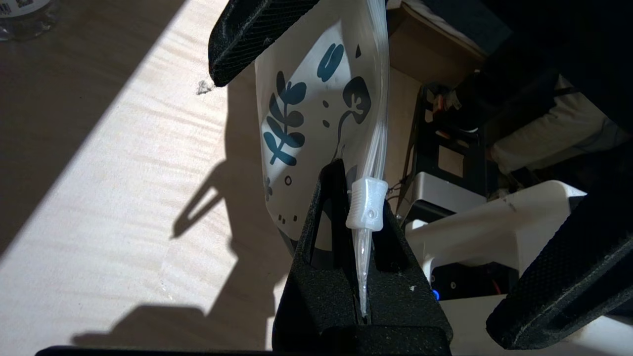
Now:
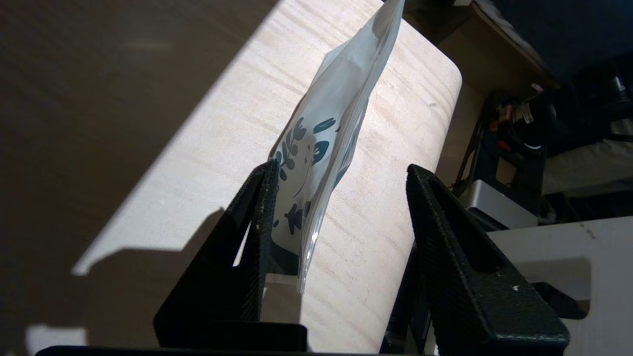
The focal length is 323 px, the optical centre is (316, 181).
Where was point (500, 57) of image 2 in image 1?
[440, 50]
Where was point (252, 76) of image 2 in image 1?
[137, 116]
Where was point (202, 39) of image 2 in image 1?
[76, 88]
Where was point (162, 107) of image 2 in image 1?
[33, 162]
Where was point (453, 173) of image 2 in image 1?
[399, 170]
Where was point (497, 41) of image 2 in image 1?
[434, 35]
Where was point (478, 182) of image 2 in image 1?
[421, 174]
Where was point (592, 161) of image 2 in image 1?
[544, 132]
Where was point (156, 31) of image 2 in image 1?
[20, 88]
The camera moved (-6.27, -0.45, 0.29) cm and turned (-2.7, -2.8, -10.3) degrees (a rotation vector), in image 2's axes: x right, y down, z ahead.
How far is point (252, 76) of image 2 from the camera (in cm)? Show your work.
Same point in image 1: (137, 116)
Lens distortion: small
Corrected for the turn = (137, 116) rotated by (2.7, 2.8, 10.3) degrees = (170, 73)
Disparity in x = 170 − 252 = -82 px
Pixels from centre = 170 − 316 = -146 px
Depth = (focal length × move right − pixels from centre × move ahead) ÷ disparity = (323 × (-6.27) − (-146) × 0.29) ÷ (-82) = (-2025.21 − (-42.34)) ÷ (-82) = -1982.87 ÷ (-82) = 24.2 cm
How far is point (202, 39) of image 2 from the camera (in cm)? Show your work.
Same point in image 1: (76, 88)
Lens distortion: small
Corrected for the turn = (76, 88) rotated by (2.7, 2.8, 10.3) degrees = (117, 35)
Disparity in x = 117 − 202 = -85 px
Pixels from centre = 117 − 316 = -199 px
Depth = (focal length × move right − pixels from centre × move ahead) ÷ disparity = (323 × (-6.27) − (-199) × 0.29) ÷ (-85) = (-2025.21 − (-57.71)) ÷ (-85) = -1967.5 ÷ (-85) = 23.1 cm
